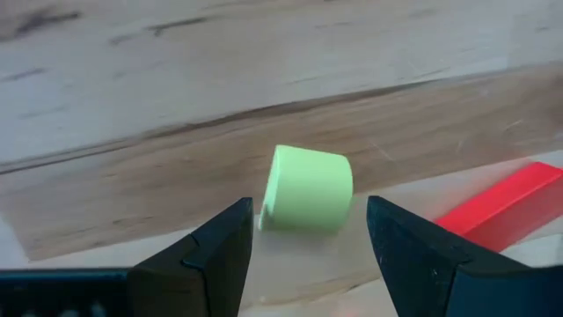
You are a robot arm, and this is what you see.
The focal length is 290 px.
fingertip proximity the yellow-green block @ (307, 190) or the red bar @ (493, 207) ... yellow-green block
